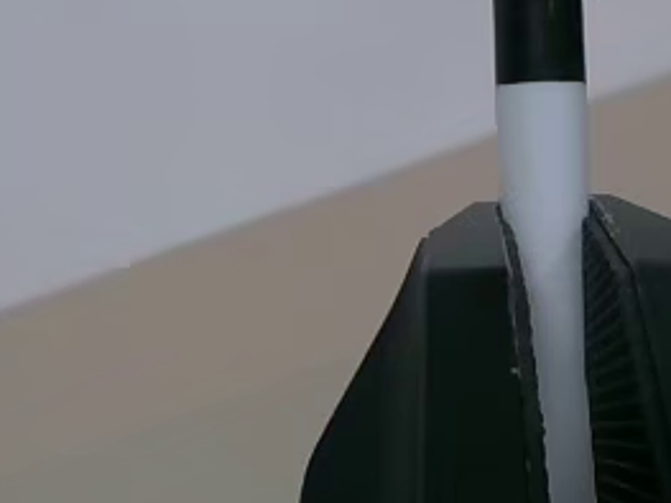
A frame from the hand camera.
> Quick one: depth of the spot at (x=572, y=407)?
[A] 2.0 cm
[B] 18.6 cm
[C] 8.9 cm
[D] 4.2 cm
C
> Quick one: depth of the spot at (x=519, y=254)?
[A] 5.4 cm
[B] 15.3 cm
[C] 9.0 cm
C
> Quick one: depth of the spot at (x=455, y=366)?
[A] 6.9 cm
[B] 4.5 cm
A
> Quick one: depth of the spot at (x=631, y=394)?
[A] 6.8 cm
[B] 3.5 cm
A
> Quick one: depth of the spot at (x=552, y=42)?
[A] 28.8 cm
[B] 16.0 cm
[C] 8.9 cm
C
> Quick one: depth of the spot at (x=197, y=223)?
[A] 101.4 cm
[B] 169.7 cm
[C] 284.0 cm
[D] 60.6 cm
D
